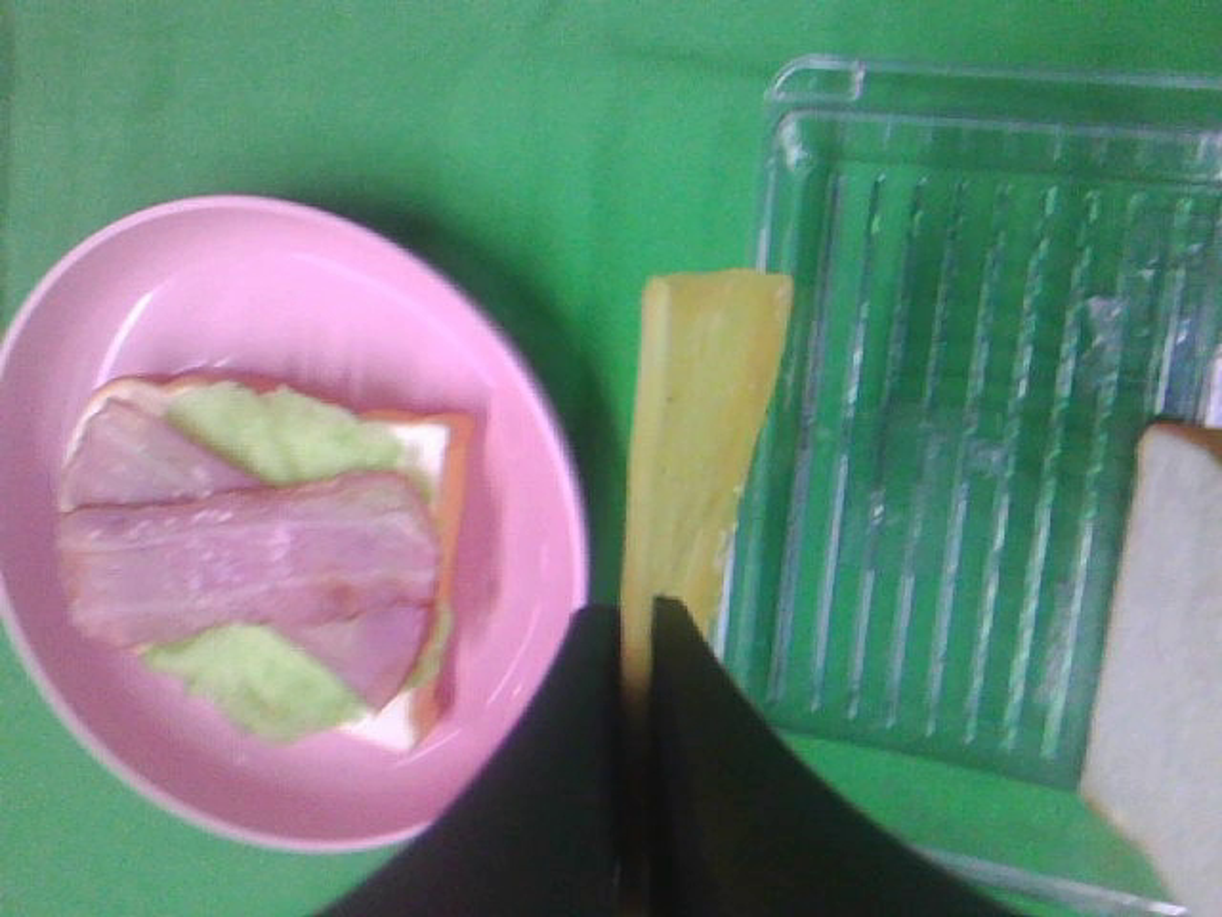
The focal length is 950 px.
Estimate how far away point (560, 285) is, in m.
0.290
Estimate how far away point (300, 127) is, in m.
0.304
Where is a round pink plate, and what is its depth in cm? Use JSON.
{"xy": [231, 285], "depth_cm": 30.7}
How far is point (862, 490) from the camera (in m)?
0.276
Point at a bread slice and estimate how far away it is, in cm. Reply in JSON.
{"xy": [1152, 774], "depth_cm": 23.3}
